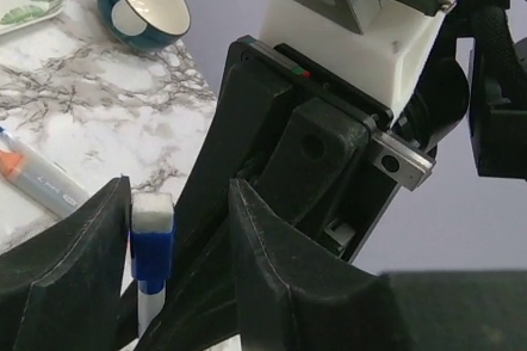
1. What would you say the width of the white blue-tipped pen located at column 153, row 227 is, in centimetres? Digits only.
1.2
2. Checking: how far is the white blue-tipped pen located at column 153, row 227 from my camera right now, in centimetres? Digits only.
13.5
